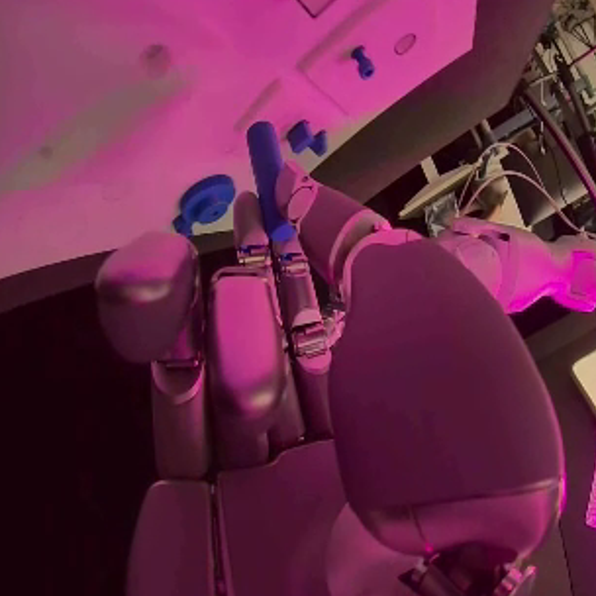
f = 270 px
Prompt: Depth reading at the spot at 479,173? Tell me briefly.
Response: About 122.6 centimeters.

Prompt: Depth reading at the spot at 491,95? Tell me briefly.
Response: About 36.6 centimeters.

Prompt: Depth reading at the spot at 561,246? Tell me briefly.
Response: About 30.7 centimeters.

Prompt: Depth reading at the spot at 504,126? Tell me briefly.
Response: About 90.3 centimeters.

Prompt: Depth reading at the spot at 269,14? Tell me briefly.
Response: About 12.2 centimeters.

